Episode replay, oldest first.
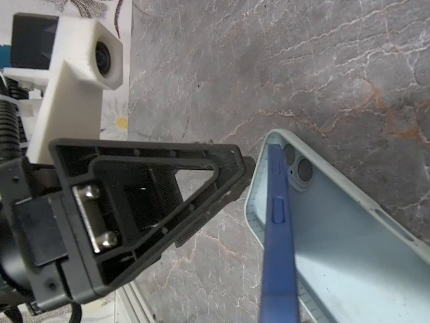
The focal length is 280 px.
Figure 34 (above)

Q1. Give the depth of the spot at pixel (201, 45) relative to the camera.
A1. about 11.9 inches

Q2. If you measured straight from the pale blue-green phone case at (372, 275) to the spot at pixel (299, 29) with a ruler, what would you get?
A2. about 5.6 inches

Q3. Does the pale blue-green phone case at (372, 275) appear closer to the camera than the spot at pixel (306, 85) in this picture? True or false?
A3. true

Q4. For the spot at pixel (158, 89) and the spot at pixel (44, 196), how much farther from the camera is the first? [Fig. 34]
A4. about 10.7 inches

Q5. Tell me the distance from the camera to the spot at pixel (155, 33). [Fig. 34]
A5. about 16.7 inches

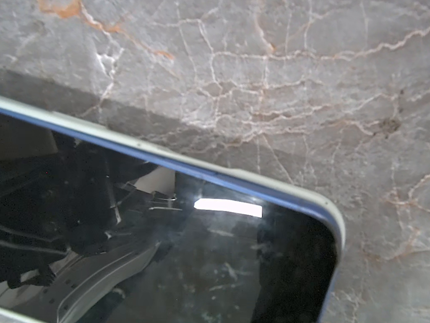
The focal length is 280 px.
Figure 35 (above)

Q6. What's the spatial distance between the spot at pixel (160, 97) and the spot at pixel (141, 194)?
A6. about 1.3 inches

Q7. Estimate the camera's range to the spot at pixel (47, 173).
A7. about 4.5 inches

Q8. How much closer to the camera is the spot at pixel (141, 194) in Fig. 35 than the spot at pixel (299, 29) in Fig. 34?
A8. 3.0 inches

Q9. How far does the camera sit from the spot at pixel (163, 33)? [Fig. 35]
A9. about 4.1 inches

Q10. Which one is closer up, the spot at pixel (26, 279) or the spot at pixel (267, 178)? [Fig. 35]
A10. the spot at pixel (267, 178)

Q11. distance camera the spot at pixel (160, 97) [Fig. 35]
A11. about 4.2 inches

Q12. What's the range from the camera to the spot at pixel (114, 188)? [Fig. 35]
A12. about 4.2 inches

